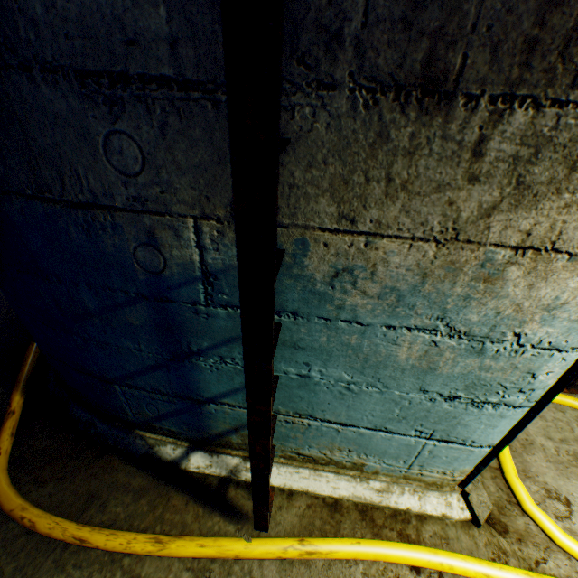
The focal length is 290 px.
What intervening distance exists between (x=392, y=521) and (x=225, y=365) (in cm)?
132

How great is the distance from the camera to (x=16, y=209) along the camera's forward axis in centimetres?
97

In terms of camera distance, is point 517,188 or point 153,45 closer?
point 153,45

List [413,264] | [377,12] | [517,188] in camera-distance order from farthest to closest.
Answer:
[413,264]
[517,188]
[377,12]

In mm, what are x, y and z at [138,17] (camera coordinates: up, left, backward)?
(571, 317, -608)

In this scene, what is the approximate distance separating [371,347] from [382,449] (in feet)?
2.41

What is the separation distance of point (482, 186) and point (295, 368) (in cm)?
88

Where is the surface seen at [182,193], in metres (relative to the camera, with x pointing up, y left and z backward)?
(0.27, 0.30, -0.82)

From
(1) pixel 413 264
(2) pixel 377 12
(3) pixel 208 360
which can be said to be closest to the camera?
(2) pixel 377 12

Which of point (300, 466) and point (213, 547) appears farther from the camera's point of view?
point (300, 466)

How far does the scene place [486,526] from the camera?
1.60 m

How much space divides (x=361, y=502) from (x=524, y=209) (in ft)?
5.56

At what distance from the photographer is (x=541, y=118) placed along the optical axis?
61 centimetres

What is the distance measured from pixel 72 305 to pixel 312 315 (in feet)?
3.27

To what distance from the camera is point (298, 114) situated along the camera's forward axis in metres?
0.67

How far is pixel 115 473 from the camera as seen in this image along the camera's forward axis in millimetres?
1713

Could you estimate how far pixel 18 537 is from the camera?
1460mm

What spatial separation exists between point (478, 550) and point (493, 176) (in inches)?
74.6

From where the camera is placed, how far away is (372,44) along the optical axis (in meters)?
0.58

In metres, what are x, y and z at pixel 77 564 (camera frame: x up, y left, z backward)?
(-1.33, 1.02, -1.39)

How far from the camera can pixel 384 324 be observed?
99cm

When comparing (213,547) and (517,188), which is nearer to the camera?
(517,188)

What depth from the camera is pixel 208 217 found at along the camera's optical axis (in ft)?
2.80
